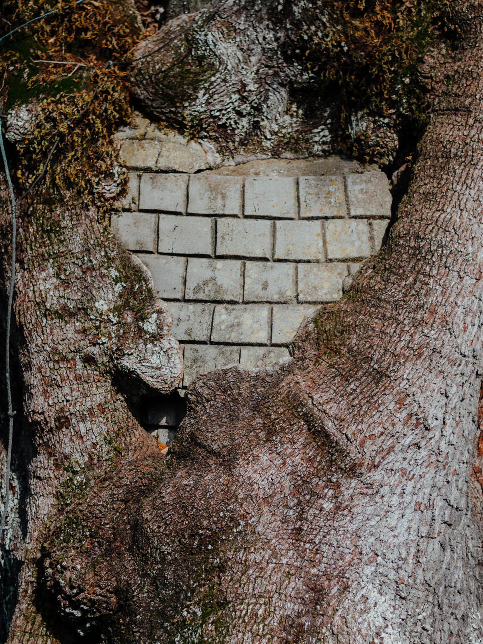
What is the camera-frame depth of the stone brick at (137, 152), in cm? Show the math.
Edges: (119, 151), (159, 151)
Real span across the line of sight ~ 18.2 cm
Span in pixels = 159 - 119 = 40 px
Focal length ~ 810 px
Depth = focal length * real span / span in pixels = 810 * 18.2 / 40 = 368.6 cm
